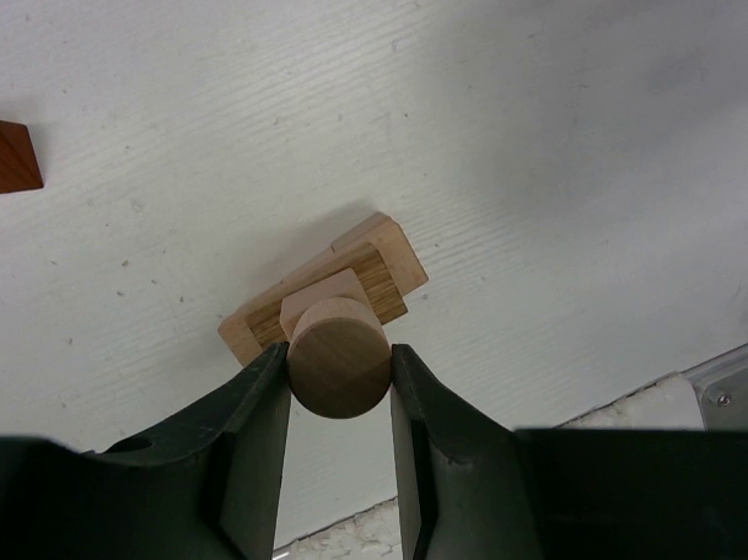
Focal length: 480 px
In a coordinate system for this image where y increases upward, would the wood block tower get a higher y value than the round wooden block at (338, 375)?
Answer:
Yes.
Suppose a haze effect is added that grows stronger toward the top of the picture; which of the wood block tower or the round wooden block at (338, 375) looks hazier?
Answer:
The wood block tower.
